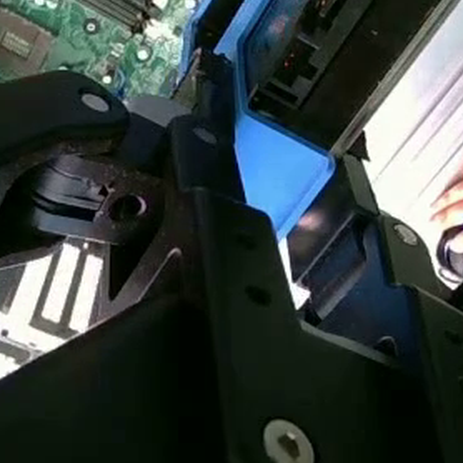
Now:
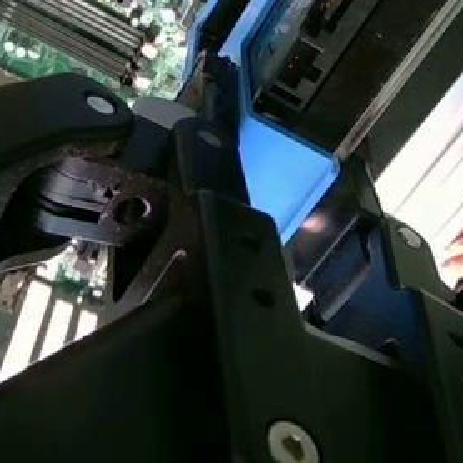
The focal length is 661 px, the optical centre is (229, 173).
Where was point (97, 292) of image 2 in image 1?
hidden
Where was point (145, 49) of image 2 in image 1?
out of view
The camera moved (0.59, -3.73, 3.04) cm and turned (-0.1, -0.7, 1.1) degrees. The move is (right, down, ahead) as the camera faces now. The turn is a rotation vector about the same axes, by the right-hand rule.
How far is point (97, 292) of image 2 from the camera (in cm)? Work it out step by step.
Same point in image 1: hidden, so can't triangulate
Estimated depth ≈ 50.5 cm
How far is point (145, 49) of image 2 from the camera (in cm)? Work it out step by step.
Same point in image 1: out of view, so can't triangulate
Estimated depth ≈ 39.9 cm
